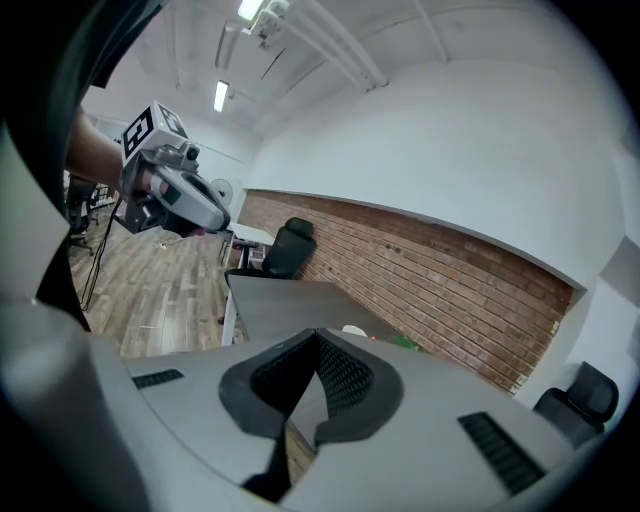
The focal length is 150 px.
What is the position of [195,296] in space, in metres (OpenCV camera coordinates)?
(-1.313, 0.419, 1.307)

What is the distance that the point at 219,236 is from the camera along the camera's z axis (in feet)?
10.953

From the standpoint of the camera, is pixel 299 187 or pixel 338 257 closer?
pixel 338 257

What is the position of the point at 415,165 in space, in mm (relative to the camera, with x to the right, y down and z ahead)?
(582, -555, 742)

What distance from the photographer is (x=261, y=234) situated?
197.1cm

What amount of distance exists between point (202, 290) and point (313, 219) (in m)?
1.487

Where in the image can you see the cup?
(353, 329)

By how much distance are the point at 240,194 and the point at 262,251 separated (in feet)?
10.138

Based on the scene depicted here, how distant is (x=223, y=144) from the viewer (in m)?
3.069

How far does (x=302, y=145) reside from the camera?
5.811 feet

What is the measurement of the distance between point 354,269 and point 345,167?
0.850m

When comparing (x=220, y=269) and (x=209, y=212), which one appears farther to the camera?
(x=220, y=269)

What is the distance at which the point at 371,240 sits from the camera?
104.9 cm

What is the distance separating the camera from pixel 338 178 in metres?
1.190

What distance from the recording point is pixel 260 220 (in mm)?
2631

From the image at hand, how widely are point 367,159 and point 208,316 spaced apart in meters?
1.924

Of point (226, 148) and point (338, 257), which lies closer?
point (338, 257)

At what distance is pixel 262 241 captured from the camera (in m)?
1.662
